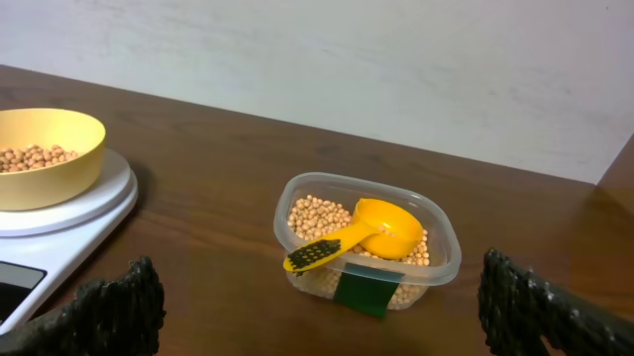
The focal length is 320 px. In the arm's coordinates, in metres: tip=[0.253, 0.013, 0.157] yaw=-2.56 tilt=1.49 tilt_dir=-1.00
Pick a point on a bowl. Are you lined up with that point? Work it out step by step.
Bowl: pixel (45, 153)
Going straight down, the gripper lands: below the image
Error right in the image ≈ -0.252 m
Error up in the image ≈ 0.212 m
Image right, in the arm's axes = (cos(yaw), sin(yaw)) = (cos(-2.56), sin(-2.56)) = (-0.836, -0.549)
Image up, in the arm's axes = (-sin(yaw), cos(yaw)) = (0.549, -0.836)
Move = error right * image right + error up * image up = -0.252 * (-0.836, -0.549) + 0.212 * (0.549, -0.836) = (0.327, -0.039) m
New position = tip + move = (0.253, 0.013) + (0.327, -0.039) = (0.580, -0.026) m
Length of the move = sqrt(0.327^2 + (-0.039)^2) = 0.329 m
Lined up (within 0.02 m)? 0.329 >= 0.02, so no
